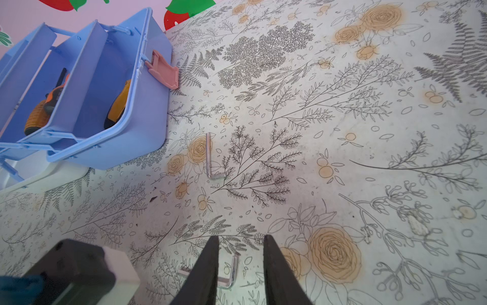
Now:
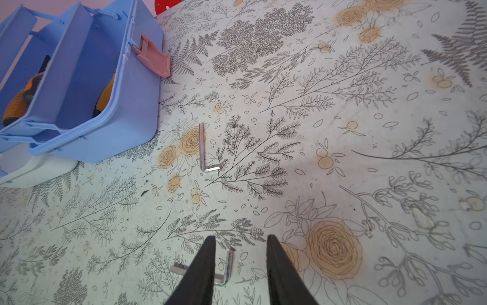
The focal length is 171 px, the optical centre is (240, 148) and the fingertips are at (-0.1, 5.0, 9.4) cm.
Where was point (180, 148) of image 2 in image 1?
[188, 156]
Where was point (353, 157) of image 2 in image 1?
[352, 167]
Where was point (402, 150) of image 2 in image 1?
[397, 161]
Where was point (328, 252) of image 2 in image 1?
[329, 257]
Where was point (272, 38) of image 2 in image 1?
[274, 54]
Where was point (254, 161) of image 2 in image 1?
[258, 169]
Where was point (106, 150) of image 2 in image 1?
[116, 158]
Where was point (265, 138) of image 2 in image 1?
[269, 147]
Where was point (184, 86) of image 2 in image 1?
[191, 98]
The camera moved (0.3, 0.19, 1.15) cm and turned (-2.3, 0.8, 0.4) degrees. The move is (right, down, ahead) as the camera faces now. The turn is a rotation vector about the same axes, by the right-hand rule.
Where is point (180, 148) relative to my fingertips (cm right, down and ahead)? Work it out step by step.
Match in image 1: (188, 156)
Lens distortion: small
With the camera's turn undone = (188, 156) rotated by (2.3, -0.8, -0.4) degrees = (185, 150)
Disparity in x = 185 - 180 = 5 px, too small to triangulate
Depth by eye: about 22.7 cm
Right of the camera = (x - centre x) * depth / focal length = (180 - 240) * 22.7 / 171 = -8.0 cm
Down from the camera = (y - centre y) * depth / focal length = (148 - 148) * 22.7 / 171 = 0.0 cm
Offset = (right, down, depth) - fingertips = (-8.0, 0.0, 22.7) - (-0.1, 5.0, 9.4) = (-7.9, -5.0, 13.3) cm
Between the fingers? no
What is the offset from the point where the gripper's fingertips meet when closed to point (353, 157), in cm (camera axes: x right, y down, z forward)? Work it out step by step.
Match in image 1: (352, 167)
Lens distortion: small
With the camera's turn undone = (352, 167) rotated by (2.3, -0.8, -0.4) degrees = (348, 159)
Disparity in x = 348 - 353 = -5 px, too small to triangulate
Depth by eye: about 15.1 cm
Right of the camera = (x - centre x) * depth / focal length = (353 - 240) * 15.1 / 171 = 10.0 cm
Down from the camera = (y - centre y) * depth / focal length = (157 - 148) * 15.1 / 171 = 0.8 cm
Offset = (right, down, depth) - fingertips = (10.0, 0.8, 15.1) - (-0.1, 5.0, 9.4) = (10.1, -4.2, 5.7) cm
Between the fingers? no
